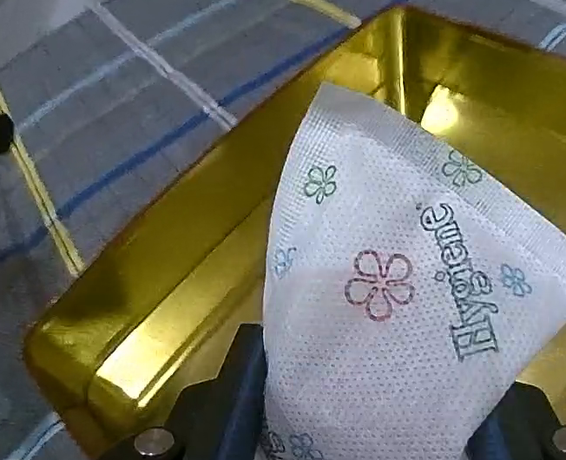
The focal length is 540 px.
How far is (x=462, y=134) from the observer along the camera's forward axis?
9.81 inches

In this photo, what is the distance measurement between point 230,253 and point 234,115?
95 mm

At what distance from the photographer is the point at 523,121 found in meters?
0.243

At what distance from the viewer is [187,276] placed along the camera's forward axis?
0.230 metres

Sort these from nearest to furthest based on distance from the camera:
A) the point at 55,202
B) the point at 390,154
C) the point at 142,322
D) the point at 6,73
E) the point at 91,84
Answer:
the point at 390,154 < the point at 142,322 < the point at 55,202 < the point at 91,84 < the point at 6,73

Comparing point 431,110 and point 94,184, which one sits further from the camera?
point 94,184

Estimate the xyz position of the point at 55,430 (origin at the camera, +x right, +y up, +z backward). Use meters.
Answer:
(-0.100, -0.085, -0.204)

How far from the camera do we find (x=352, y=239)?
0.330ft

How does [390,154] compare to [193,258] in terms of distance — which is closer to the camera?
[390,154]

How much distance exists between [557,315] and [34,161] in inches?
12.20

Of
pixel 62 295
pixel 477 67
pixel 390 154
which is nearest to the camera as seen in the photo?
pixel 390 154

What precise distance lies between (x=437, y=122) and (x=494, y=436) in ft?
0.667

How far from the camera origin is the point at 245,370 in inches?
3.92

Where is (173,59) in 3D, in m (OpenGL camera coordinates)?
(-0.076, 0.112, -0.341)

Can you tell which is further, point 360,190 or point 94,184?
point 94,184

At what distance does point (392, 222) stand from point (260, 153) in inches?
5.50

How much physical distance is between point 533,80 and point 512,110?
0.025m

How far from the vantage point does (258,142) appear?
226 millimetres

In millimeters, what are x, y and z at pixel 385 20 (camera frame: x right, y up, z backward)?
(49, 103, -245)

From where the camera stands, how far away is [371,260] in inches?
3.87

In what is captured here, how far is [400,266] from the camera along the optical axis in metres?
0.096

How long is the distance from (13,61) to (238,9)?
0.202 m

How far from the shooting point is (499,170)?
0.232 meters
